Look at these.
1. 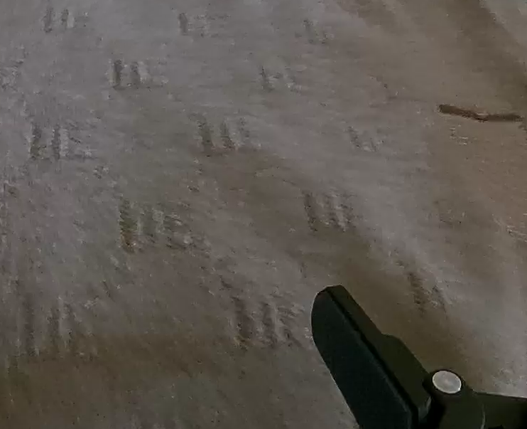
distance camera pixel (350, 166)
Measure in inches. 7.3 inches
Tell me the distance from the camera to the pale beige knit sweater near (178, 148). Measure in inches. 6.6 inches
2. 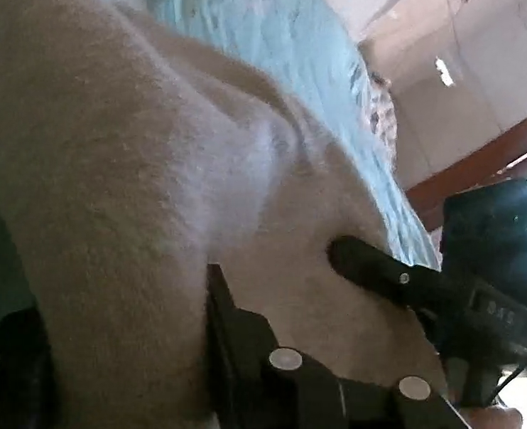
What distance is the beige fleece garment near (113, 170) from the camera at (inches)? 3.8 inches
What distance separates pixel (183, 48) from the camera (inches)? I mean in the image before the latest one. 7.7 inches
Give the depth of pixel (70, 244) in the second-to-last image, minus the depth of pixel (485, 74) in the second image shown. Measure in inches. -65.6 inches
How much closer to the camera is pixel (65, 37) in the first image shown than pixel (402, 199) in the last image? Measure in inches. 23.3 inches
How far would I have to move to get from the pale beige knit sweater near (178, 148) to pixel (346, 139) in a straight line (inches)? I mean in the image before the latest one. 3.0 inches
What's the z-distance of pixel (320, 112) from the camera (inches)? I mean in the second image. 21.5 inches
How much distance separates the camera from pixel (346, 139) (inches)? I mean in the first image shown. 7.6 inches
